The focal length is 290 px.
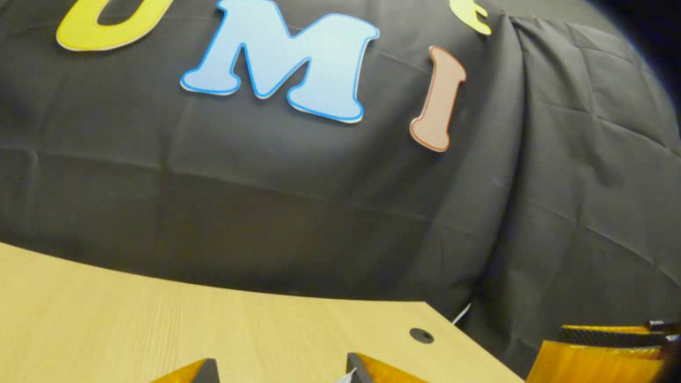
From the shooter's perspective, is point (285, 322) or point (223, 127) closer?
point (285, 322)

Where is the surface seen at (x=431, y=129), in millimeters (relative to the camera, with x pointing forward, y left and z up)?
(768, -264, 204)

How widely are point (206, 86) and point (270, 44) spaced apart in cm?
19.1

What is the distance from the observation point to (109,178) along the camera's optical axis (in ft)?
1.484

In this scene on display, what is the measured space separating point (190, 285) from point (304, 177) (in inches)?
14.19

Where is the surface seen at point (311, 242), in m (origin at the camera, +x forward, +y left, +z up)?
(0.668, 0.069, -0.140)

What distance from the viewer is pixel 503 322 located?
73.5cm

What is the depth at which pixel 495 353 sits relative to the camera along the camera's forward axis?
2.279 ft

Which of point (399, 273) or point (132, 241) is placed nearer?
point (132, 241)

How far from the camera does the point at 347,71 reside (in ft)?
2.154

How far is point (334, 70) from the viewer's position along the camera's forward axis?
643mm

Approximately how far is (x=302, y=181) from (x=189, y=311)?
0.394 meters

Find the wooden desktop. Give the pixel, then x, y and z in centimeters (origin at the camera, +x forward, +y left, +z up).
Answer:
[70, 332], at (18.8, 33.6, -19.2)

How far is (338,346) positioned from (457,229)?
0.627m

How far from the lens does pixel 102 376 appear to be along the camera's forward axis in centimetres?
15.6

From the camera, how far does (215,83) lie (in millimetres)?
537

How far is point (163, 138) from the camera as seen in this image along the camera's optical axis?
0.502 m

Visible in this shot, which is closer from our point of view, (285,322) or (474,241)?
(285,322)
